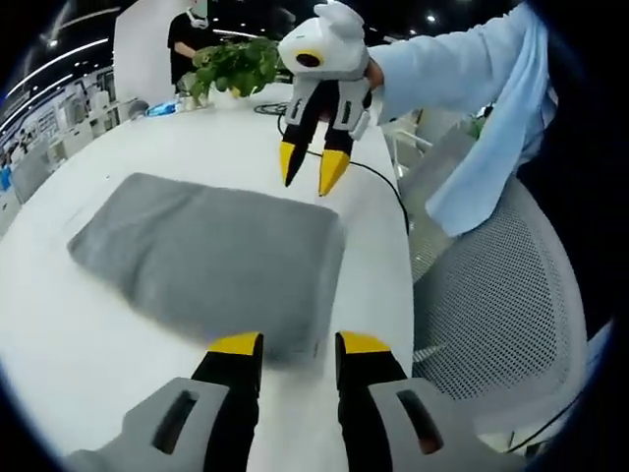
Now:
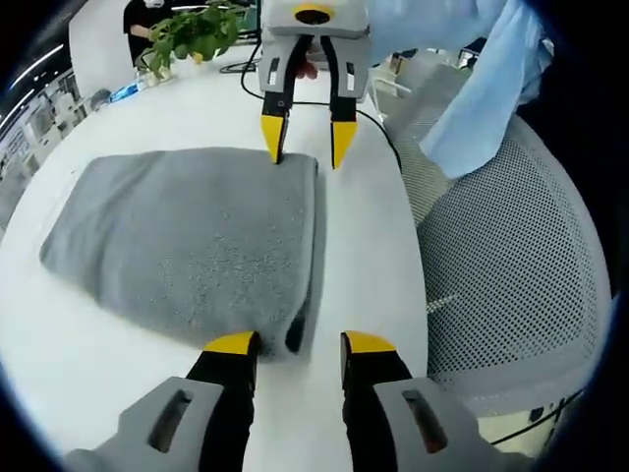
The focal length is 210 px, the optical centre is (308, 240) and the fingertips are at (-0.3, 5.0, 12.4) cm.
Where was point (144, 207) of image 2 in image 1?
[185, 232]
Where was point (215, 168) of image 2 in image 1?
[249, 208]
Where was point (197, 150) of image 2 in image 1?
[233, 191]
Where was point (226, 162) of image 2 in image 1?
[259, 205]
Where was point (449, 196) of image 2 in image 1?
[447, 254]
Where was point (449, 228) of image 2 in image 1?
[444, 283]
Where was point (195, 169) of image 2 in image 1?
[231, 207]
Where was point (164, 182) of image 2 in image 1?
[203, 213]
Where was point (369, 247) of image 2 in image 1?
[372, 293]
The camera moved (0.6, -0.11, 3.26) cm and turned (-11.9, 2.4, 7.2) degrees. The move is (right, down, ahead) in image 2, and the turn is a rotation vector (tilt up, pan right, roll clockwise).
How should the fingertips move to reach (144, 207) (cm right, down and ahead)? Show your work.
Same point in image 1: (185, 232)
Lens distortion: too large to triangulate
Depth ≈ 15.4 cm
Right of the camera ≈ -15.7 cm
Down from the camera ≈ -3.1 cm
From the fingertips = (right, down, depth) − fingertips = (-15.7, -3.1, 15.4) − (-0.3, 5.0, 12.4) = (-15.4, -8.1, 3.0) cm
If I closed now, would that point be between the fingertips? no
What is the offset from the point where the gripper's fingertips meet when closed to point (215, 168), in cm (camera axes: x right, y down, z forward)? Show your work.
Same point in image 1: (249, 208)
Lens distortion: too large to triangulate
Depth ≈ 18.4 cm
Right of the camera ≈ -9.2 cm
Down from the camera ≈ -7.1 cm
From the fingertips = (right, down, depth) − fingertips = (-9.2, -7.1, 18.4) − (-0.3, 5.0, 12.4) = (-8.9, -12.1, 6.0) cm
If I closed now, would that point be between the fingertips? no
